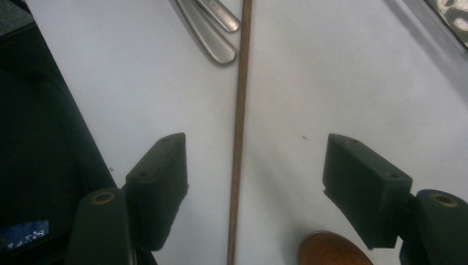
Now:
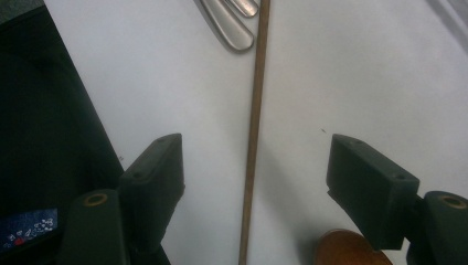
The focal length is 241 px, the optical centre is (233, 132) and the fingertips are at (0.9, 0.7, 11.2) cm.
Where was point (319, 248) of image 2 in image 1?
[302, 250]
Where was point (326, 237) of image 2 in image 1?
[308, 239]
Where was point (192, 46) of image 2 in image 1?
[178, 61]
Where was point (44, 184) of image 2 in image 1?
[35, 196]
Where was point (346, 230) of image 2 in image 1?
[326, 231]
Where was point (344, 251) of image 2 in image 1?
[327, 251]
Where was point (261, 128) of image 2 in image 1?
[246, 136]
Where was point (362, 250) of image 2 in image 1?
[344, 250]
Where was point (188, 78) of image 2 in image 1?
[175, 91]
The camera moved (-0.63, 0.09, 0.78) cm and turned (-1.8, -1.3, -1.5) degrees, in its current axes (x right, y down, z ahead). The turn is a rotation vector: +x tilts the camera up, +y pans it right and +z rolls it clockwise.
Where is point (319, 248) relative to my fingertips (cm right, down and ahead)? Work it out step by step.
Match in image 1: (302, 250)
Lens distortion: small
Without the rotation = (302, 250) rotated by (1.8, 1.3, 1.5) degrees = (304, 243)
Disparity in x = 304 - 319 = -15 px
Pixels from centre = 304 - 233 = 71 px
Depth = (focal length × move right - pixels from centre × move ahead) / disparity = (241 × (-0.63) - 71 × 0.78) / (-15) = (-151.83 - 55.38) / (-15) = -207.21 / (-15) = 13.8 cm
Right of the camera = (x - centre x) × depth / focal length = (319 - 233) × 13.8 / 241 = 4.9 cm
Down from the camera = (y - centre y) × depth / focal length = (248 - 132) × 13.8 / 241 = 6.6 cm
Offset = (right, down, depth) - fingertips = (4.9, 6.6, 13.8) - (0.9, 0.7, 11.2) = (4.0, 5.9, 2.6) cm
If I closed now, would that point be between the fingertips? no
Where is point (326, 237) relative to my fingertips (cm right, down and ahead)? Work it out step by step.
Match in image 1: (308, 239)
Lens distortion: small
Without the rotation = (308, 239) rotated by (1.8, 1.3, 1.5) degrees = (310, 233)
Disparity in x = 310 - 326 = -16 px
Pixels from centre = 310 - 233 = 77 px
Depth = (focal length × move right - pixels from centre × move ahead) / disparity = (241 × (-0.63) - 77 × 0.78) / (-16) = (-151.83 - 60.06) / (-16) = -211.89 / (-16) = 13.2 cm
Right of the camera = (x - centre x) × depth / focal length = (326 - 233) × 13.2 / 241 = 5.1 cm
Down from the camera = (y - centre y) × depth / focal length = (237 - 132) × 13.2 / 241 = 5.8 cm
Offset = (right, down, depth) - fingertips = (5.1, 5.8, 13.2) - (0.9, 0.7, 11.2) = (4.2, 5.1, 2.0) cm
If I closed now, would that point be between the fingertips? no
